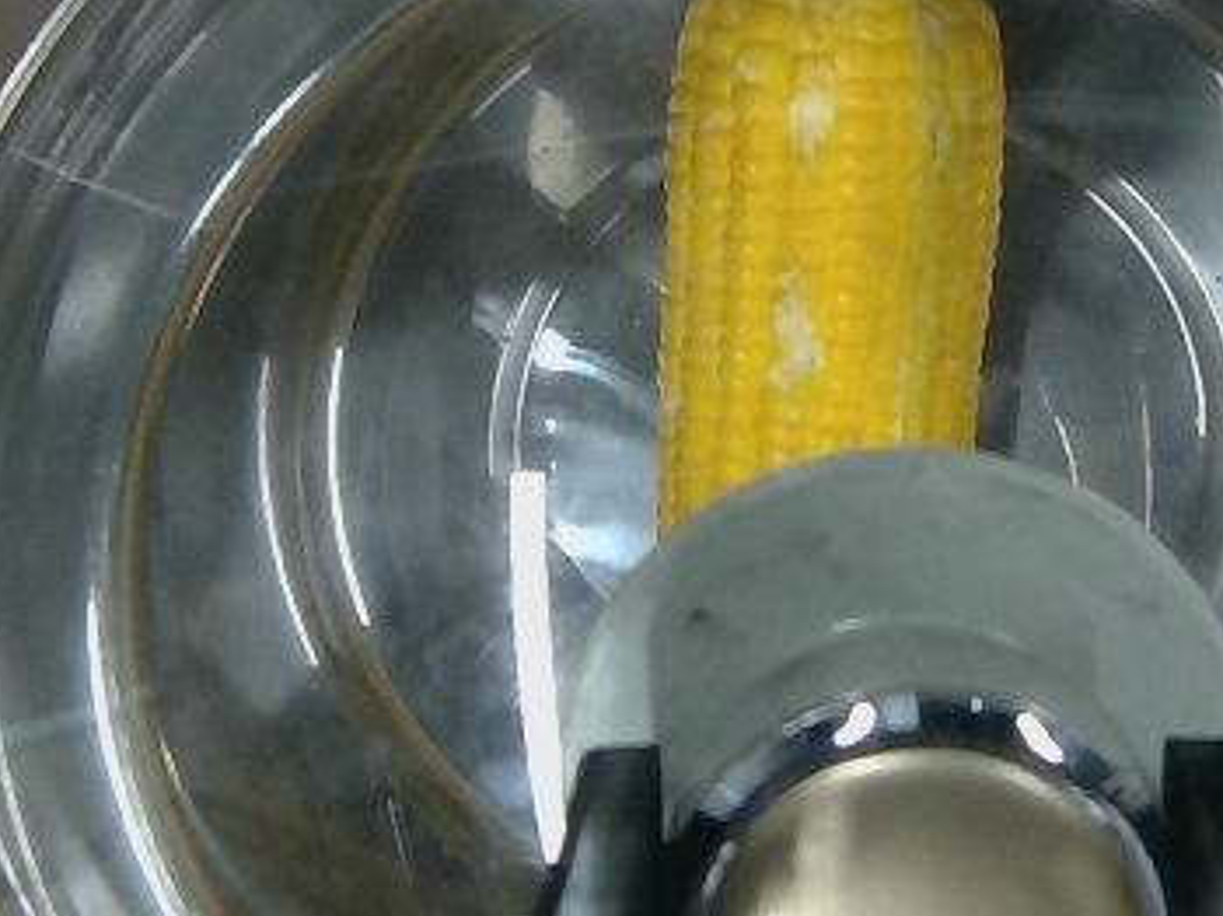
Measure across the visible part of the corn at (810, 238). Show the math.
True size ≈ 5.0 cm
Opposite edges: (664, 232), (995, 246)
Size in the image = sqrt((995 - 664)^2 + (246 - 232)^2) = 331 px
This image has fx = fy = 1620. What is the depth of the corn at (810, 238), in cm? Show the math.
Distance from the camera = focal length * true size / size in the image = 1620 * 5.0 / 331 = 24.5 cm
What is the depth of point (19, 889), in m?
0.20
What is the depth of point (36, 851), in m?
0.21
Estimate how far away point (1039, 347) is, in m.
0.30
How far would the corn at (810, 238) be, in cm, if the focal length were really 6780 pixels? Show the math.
Distance from the camera = focal length * true size / size in the image = 6780 * 5.0 / 331 = 102.4 cm
